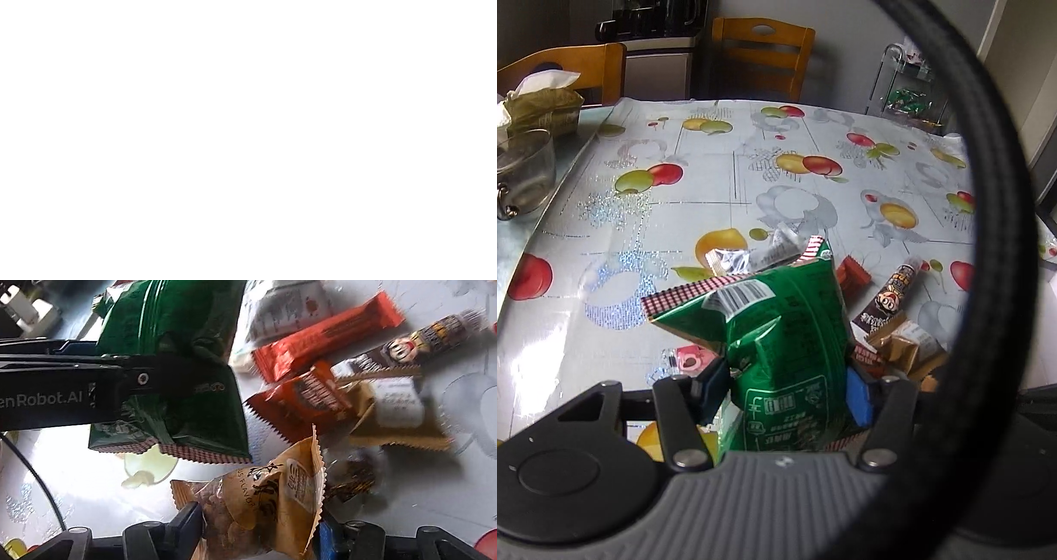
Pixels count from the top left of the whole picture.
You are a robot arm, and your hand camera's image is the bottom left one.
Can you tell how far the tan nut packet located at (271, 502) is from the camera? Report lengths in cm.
roughly 12.6 centimetres
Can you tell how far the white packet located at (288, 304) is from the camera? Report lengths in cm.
roughly 26.3 centimetres
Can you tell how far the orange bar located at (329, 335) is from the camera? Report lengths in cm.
roughly 24.4 centimetres
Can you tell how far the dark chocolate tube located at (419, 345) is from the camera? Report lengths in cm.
roughly 21.2 centimetres
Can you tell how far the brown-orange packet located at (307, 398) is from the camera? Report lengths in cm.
roughly 21.4 centimetres
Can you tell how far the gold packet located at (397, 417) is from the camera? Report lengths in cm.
roughly 18.2 centimetres
